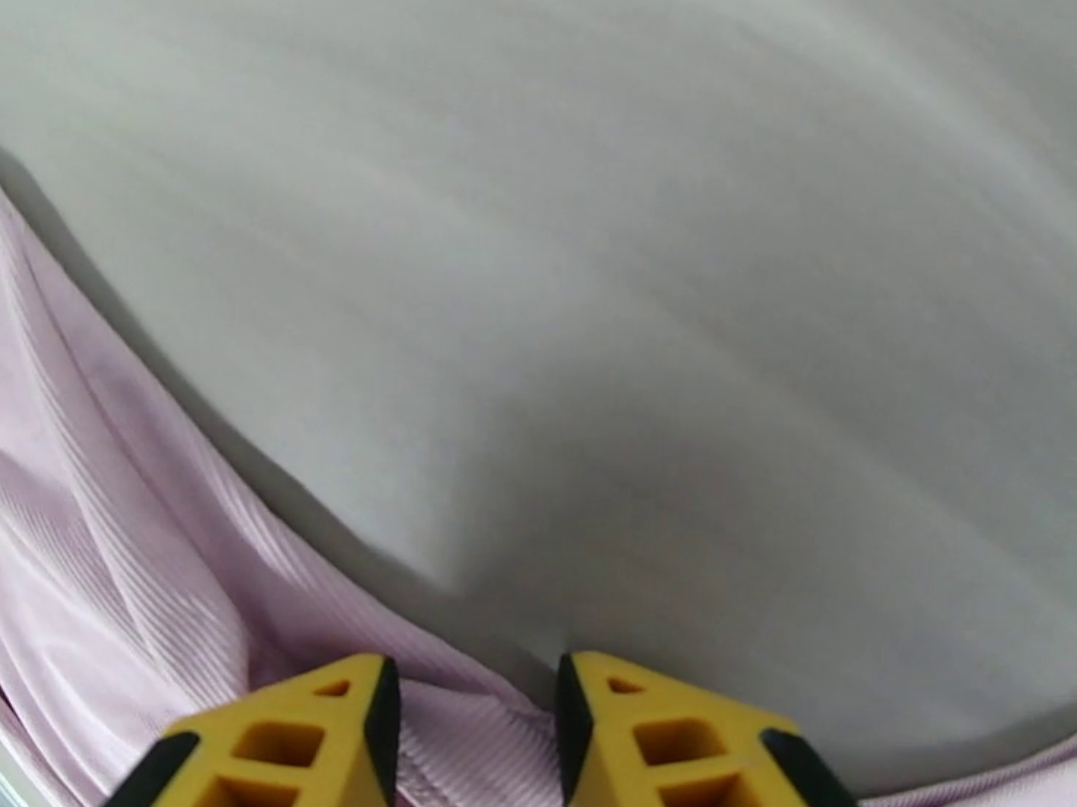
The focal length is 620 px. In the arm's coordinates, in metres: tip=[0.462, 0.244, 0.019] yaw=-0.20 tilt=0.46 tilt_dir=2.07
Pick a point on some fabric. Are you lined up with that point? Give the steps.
Fabric: pixel (103, 584)
Where the gripper would land: (509, 669)
Offset right in the image ≈ -0.100 m
Offset up in the image ≈ -0.005 m, ignoring height (the point only appears above the landing spot because of the viewpoint)
Image right, in the arm's axes = (cos(yaw), sin(yaw)) = (cos(-0.20), sin(-0.20)) = (0.980, -0.199)
Image up, in the arm's axes = (-sin(yaw), cos(yaw)) = (0.199, 0.980)
Move = offset right × image right + offset up × image up = -0.100 × (0.980, -0.199) + (-0.005) × (0.199, 0.980) = (-0.099, 0.015) m
Goal = tip + move = (0.462, 0.244) + (-0.099, 0.015) = (0.363, 0.259) m
Distance to move = √((-0.099)² + 0.015²) = 0.100 m
Lined up (within 0.02 m)? 0.100 ≥ 0.02, so no
